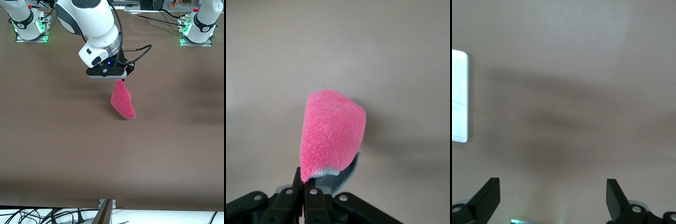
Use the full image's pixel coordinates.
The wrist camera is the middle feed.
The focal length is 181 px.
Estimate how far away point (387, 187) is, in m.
0.473
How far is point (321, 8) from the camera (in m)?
0.483
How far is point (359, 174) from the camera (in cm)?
49.1
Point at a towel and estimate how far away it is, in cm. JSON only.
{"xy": [332, 133], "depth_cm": 16.7}
